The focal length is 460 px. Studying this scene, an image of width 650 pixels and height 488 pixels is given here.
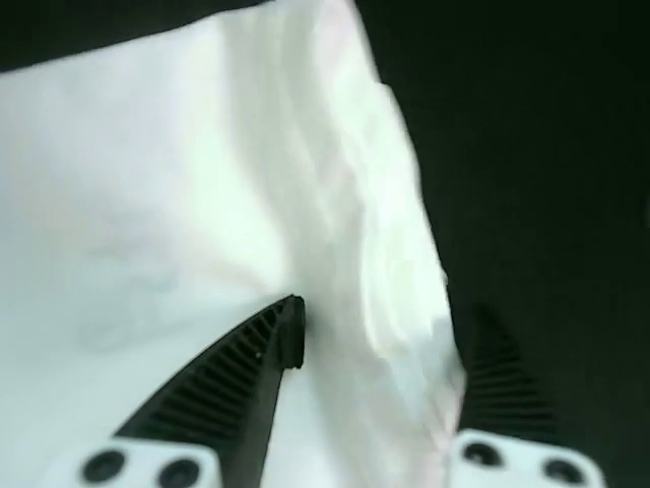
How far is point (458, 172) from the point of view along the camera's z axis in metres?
0.159

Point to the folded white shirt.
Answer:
(153, 203)

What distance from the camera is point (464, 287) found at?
0.502 ft

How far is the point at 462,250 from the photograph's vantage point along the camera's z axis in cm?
15.4

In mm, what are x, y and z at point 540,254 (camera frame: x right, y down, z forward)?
(71, 4, 159)

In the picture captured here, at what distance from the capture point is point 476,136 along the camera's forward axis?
0.162 meters

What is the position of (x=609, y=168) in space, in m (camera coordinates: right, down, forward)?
(0.101, -0.028, 0.170)

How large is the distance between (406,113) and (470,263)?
57 mm

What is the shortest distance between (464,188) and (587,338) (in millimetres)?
65

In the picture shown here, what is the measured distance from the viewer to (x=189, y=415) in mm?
86

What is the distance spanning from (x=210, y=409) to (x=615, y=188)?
0.159 metres

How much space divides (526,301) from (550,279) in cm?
1.2

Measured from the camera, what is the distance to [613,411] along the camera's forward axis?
0.502 feet

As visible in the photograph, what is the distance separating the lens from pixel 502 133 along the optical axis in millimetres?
164

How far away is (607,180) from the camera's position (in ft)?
0.553
